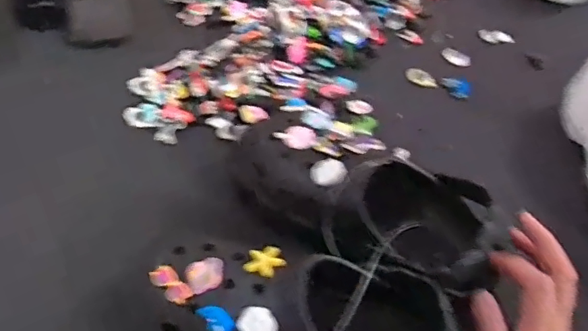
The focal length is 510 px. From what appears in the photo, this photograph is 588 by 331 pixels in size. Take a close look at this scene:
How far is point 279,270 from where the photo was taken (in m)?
0.364

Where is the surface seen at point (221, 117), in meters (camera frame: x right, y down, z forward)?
(-0.081, -0.052, 0.555)

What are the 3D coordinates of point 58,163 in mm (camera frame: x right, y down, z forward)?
(-280, -3, 587)

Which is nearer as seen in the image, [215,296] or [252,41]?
[215,296]

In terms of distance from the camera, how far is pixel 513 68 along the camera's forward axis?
0.687 metres

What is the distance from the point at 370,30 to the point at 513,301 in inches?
15.43

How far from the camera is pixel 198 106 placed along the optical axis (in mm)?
560

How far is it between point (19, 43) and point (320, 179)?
459mm

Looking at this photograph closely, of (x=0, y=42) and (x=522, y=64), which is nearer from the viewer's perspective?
(x=0, y=42)

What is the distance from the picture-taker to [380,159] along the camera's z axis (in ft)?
1.375

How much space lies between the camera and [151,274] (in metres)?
0.369

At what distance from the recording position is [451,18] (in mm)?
766

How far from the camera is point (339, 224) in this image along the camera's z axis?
0.391 metres

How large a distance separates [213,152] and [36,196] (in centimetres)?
21.6

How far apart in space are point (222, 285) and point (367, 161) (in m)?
0.150

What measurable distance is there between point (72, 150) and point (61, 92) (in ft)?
0.262

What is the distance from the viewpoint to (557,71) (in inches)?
25.37

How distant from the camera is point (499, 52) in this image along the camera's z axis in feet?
2.290

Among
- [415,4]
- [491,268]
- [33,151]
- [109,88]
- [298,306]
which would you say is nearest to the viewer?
[298,306]

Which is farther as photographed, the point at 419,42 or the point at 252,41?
the point at 419,42

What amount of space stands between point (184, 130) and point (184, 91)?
0.162ft

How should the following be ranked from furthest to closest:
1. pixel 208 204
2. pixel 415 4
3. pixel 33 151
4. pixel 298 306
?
pixel 415 4
pixel 33 151
pixel 208 204
pixel 298 306

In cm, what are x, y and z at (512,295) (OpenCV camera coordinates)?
(15.6, 9.3, 39.1)
